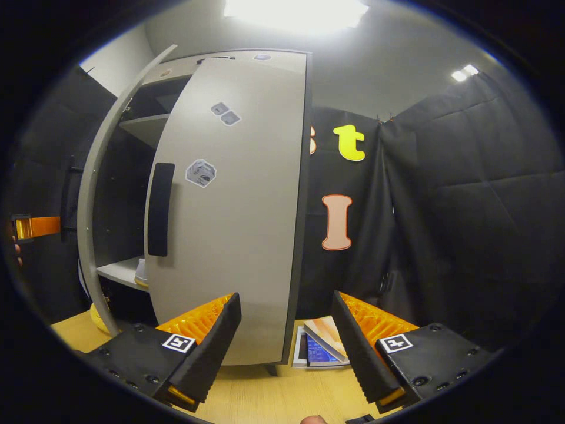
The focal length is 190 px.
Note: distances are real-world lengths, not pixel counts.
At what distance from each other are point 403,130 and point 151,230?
45.19 inches

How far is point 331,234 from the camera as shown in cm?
91.9

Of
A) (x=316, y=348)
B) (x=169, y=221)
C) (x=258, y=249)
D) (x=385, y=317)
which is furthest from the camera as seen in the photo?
(x=316, y=348)

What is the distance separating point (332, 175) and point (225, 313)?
943 millimetres

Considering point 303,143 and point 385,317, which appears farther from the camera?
point 303,143

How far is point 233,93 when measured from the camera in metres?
0.260

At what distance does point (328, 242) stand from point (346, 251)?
12.3 centimetres

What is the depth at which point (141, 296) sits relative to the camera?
45.6 cm

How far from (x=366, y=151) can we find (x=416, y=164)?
35.4 cm

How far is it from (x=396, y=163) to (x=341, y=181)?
0.344 metres

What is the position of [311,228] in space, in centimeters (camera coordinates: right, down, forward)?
(14.3, 9.0, 91.0)

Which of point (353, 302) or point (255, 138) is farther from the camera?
point (255, 138)

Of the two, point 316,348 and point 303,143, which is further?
point 316,348

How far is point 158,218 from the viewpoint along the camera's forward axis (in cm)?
20.3

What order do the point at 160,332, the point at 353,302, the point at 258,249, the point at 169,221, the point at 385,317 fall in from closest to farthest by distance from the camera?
the point at 160,332 → the point at 385,317 → the point at 353,302 → the point at 169,221 → the point at 258,249

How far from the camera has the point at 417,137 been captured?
67.9 centimetres

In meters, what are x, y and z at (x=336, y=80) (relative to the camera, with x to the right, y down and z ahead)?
(0.351, -0.998, 0.916)

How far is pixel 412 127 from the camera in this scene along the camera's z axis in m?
0.704

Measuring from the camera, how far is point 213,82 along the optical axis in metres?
0.244

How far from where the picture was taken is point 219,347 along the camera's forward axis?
0.259 feet

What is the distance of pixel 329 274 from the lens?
0.911m

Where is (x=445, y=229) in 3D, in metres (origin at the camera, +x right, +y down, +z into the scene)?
(0.646, 0.075, 0.531)

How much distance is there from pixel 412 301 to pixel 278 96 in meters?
1.044
